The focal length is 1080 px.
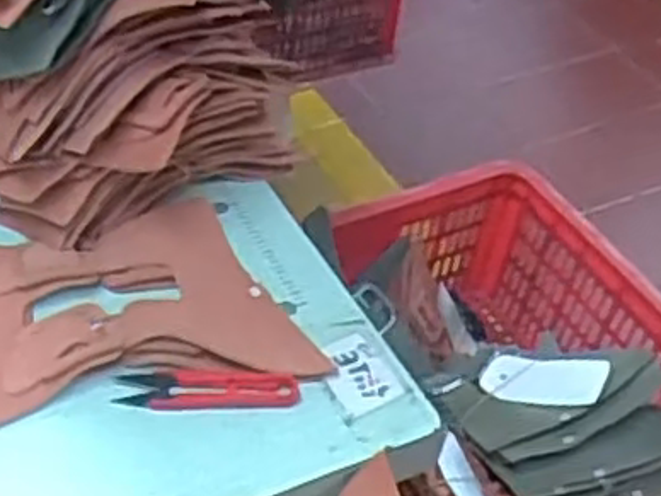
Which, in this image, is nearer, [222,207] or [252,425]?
[252,425]

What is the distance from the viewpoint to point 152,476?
56.7cm

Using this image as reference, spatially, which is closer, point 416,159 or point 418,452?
point 418,452

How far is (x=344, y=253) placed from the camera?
1.042m

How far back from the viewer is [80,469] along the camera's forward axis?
57.1cm

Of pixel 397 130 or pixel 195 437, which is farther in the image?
pixel 397 130

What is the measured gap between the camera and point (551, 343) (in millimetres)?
1123

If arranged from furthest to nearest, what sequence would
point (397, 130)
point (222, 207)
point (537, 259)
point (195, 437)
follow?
1. point (397, 130)
2. point (537, 259)
3. point (222, 207)
4. point (195, 437)

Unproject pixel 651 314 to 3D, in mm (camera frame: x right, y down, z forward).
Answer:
(292, 60, 991)

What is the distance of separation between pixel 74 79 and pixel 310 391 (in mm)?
224

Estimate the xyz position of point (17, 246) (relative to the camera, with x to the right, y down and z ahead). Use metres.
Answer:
(-0.193, -0.001, 0.661)

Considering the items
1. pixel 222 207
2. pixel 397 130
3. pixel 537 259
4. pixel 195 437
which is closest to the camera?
pixel 195 437

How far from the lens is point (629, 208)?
1.901 m

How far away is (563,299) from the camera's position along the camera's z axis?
1093 millimetres

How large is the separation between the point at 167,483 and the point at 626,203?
1480 millimetres

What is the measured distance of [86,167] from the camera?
0.614 meters

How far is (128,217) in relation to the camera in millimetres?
679

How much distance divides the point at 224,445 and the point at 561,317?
23.28 inches

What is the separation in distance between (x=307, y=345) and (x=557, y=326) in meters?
0.527

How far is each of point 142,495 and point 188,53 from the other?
0.838 ft

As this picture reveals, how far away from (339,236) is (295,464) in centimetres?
45.9

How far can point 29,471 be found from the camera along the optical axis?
1.860 feet

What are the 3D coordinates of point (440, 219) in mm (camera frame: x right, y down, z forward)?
(111, -29, 1093)
